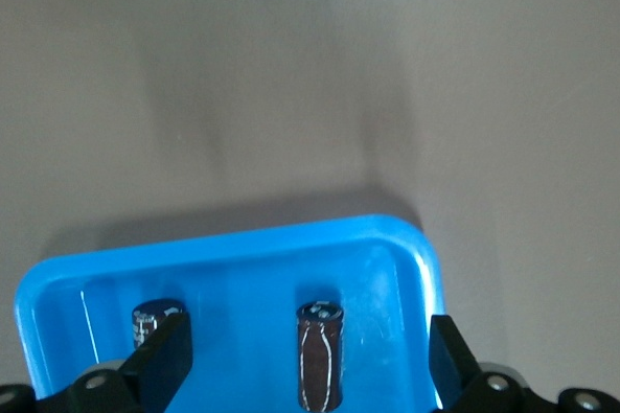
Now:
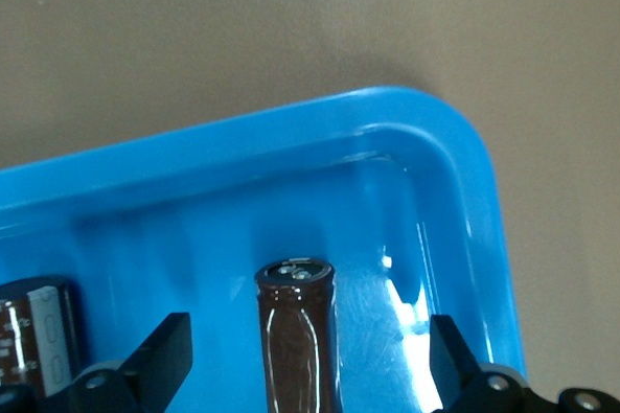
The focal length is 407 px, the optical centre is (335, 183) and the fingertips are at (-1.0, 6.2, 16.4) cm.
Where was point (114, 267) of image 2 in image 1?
[207, 297]
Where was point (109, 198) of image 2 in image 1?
[206, 262]
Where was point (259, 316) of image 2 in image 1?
[297, 336]
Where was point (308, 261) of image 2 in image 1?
[328, 305]
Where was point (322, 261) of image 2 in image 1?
[337, 305]
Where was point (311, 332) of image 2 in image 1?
[327, 350]
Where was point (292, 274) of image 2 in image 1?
[318, 313]
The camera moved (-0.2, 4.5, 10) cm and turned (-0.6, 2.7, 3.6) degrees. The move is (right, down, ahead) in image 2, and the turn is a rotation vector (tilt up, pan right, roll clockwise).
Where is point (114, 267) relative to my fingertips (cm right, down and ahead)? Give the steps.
Match in image 1: (207, 297)
Lens distortion: small
Without the rotation = (207, 297) rotated by (0.6, -2.7, -3.6) degrees = (193, 303)
Parallax in x = 193 - 114 = 79 px
Pixels from centre = 193 - 335 = -142 px
Depth = (focal length * move right - pixels from centre * move ahead) / parallax = (407 * (-0.2) - (-142) * 10) / 79 = (-81.4 - (-1420)) / 79 = 1338.6 / 79 = 16.9 cm
Right of the camera = (x - centre x) * depth / focal length = (114 - 335) * 16.9 / 407 = -9.2 cm
Down from the camera = (y - centre y) * depth / focal length = (267 - 183) * 16.9 / 407 = 3.5 cm
Offset = (right, down, depth) - fingertips = (-9.2, 3.5, 16.9) - (-1.0, 6.2, 16.4) = (-8.2, -2.7, 0.5) cm
If I closed now, would that point be between the fingertips? no
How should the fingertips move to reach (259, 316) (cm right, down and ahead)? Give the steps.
Match in image 1: (297, 336)
Lens distortion: small
Without the rotation = (297, 336) rotated by (0.6, -2.7, -3.6) degrees = (287, 335)
Parallax in x = 287 - 259 = 28 px
Pixels from centre = 287 - 335 = -48 px
Depth = (focal length * move right - pixels from centre * move ahead) / parallax = (407 * (-0.2) - (-48) * 10) / 28 = (-81.4 - (-480)) / 28 = 398.6 / 28 = 14.2 cm
Right of the camera = (x - centre x) * depth / focal length = (259 - 335) * 14.2 / 407 = -2.7 cm
Down from the camera = (y - centre y) * depth / focal length = (316 - 183) * 14.2 / 407 = 4.6 cm
Offset = (right, down, depth) - fingertips = (-2.7, 4.6, 14.2) - (-1.0, 6.2, 16.4) = (-1.7, -1.6, -2.2) cm
If I closed now, would that point be between the fingertips? maybe
